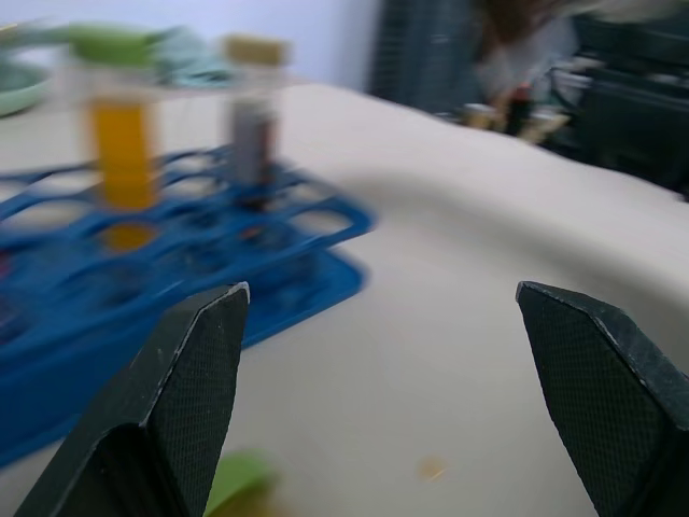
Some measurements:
> Depth comparison between point <249, 483> and point <276, 263>: which is farther?
That's point <276, 263>.
> Give an estimate of the distance between point <276, 263> and point <323, 190>. (Unit: inches)
About 3.0 inches apart.
> Farther one, point <368, 219> or point <202, 438>?
That would be point <368, 219>.
> Find the real distance, not the image one, between point <249, 483> and point <109, 278>. (Unit: inches)
approx 3.6 inches
